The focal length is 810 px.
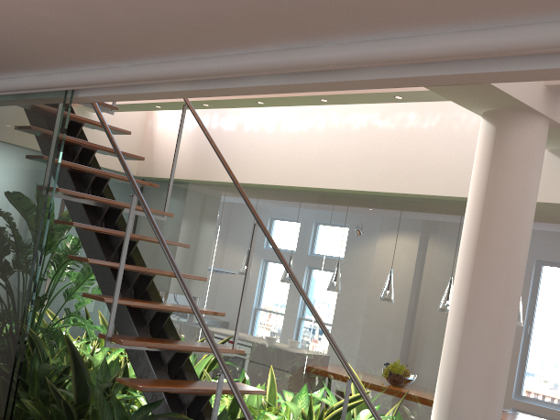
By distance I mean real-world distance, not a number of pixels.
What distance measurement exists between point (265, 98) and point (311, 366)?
1921mm

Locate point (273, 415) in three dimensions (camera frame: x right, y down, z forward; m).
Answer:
(-0.04, 1.27, 4.99)

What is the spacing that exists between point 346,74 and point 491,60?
54 centimetres

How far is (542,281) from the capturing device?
964cm

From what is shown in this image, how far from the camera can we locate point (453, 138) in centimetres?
511

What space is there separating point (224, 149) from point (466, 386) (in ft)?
11.1

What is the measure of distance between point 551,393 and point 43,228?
7195mm

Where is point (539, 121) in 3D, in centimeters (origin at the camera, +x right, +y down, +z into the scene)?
(125, -42, 393)

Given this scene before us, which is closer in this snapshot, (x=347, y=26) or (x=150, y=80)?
(x=347, y=26)

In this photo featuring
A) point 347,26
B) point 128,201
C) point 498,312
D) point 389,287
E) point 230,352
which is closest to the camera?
point 347,26

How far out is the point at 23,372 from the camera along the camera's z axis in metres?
5.15

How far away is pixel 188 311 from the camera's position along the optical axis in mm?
4152

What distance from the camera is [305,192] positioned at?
611 centimetres

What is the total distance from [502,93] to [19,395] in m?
3.11

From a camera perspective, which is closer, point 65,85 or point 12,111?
point 65,85

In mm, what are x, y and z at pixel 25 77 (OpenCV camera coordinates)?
(-1239, -642, 3982)

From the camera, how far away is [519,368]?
31.5 ft

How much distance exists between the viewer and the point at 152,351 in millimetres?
3947

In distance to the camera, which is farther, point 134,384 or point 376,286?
point 376,286

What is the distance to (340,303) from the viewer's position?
18.6 feet

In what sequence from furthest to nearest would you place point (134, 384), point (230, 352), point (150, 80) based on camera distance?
point (230, 352) > point (134, 384) > point (150, 80)

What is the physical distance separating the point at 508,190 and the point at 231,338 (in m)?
3.10

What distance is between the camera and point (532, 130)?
3.92 metres
